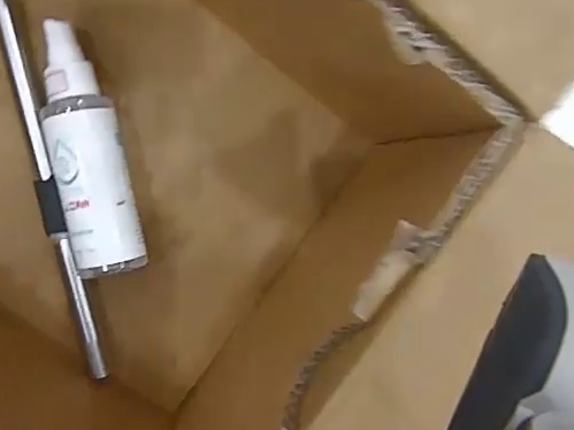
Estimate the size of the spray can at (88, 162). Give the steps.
True span ≈ 14.0 cm
Endpoints: (56, 20), (113, 272)
Span in the image = √((113 − 56)² + (272 − 20)²) = 258 px
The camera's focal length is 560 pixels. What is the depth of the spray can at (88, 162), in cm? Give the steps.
Distance from the camera = focal length × true span ÷ span in the image = 560 × 14.0 ÷ 258 = 30.4 cm
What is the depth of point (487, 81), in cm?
19.1
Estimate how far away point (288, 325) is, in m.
0.274
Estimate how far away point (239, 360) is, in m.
0.310
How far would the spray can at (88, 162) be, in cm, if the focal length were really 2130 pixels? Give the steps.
Distance from the camera = focal length × true span ÷ span in the image = 2130 × 14.0 ÷ 258 = 115.6 cm
